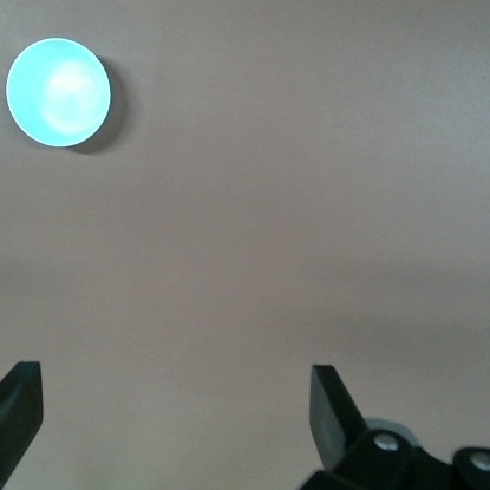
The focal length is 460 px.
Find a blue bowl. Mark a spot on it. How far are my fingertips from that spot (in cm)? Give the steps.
Where the fingertips would meet: pixel (180, 374), depth ≈ 16.4 cm
Blue bowl: pixel (59, 92), depth ≈ 55.5 cm
Forward = object depth - fingertip depth = 55.5 - 16.4 = 39.1 cm
Right of the fingertips ≈ -17.3 cm
Down from the fingertips ≈ -20.1 cm
Total distance = √(forward² + right² + down²) = √(39.1² + (-17.3)² + (-20.1)²) = 47.2 cm
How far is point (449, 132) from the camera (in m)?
0.540
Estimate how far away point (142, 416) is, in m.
0.615
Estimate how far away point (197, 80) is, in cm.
54.6
